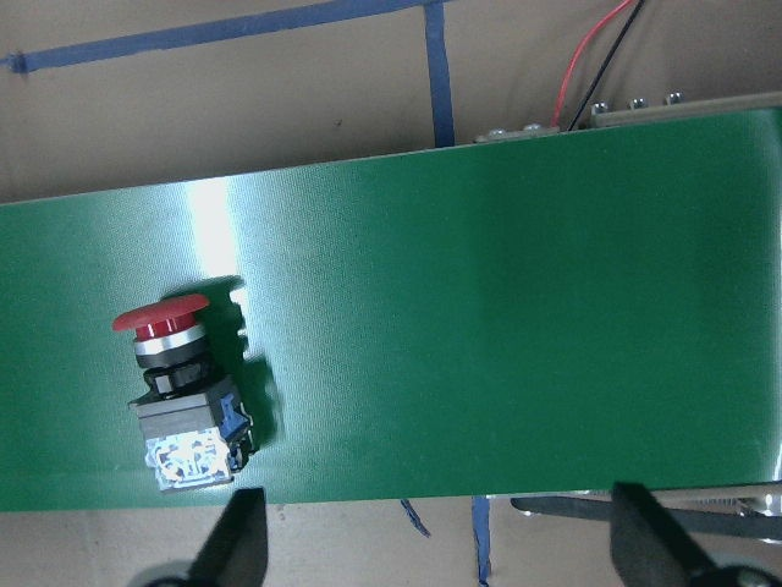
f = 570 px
Work out how far the red button is from the camera's viewpoint. Roughly is fine.
=> approx. 24 cm
Which way to the red button from the tool tip, left or right?
=> left
